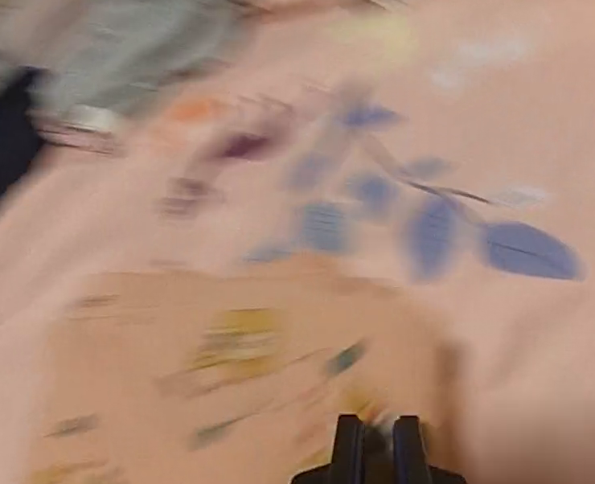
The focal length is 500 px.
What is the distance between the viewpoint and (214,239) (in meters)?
0.255

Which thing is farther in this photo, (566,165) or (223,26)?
(223,26)

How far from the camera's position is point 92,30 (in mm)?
545

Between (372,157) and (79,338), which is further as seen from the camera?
(372,157)

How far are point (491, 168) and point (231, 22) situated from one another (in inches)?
15.42

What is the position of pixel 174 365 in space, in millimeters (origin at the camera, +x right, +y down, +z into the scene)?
(-45, 42, 168)

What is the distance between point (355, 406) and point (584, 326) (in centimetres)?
7.4

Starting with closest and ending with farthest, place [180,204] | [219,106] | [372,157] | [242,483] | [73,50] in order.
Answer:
[242,483] < [372,157] < [180,204] < [219,106] < [73,50]

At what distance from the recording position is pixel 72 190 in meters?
0.416

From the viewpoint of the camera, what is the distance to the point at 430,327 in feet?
0.505

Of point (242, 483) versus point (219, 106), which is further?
point (219, 106)

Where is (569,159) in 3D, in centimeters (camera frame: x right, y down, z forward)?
(10.8, -3.7, 17.7)

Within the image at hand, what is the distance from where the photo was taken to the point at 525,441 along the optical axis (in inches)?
4.52

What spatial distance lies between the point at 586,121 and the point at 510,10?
13.6 cm

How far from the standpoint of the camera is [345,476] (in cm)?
9.0

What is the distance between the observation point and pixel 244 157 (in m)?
0.299

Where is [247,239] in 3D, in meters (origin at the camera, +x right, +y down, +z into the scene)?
(-0.024, -0.002, 0.240)

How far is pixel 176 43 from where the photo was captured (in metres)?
0.471

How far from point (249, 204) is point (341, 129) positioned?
0.064 meters

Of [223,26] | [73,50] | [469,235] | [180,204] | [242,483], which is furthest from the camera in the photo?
[73,50]

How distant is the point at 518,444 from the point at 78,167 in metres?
0.452

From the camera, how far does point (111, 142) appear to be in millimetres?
446

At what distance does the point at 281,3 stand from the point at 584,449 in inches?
18.53
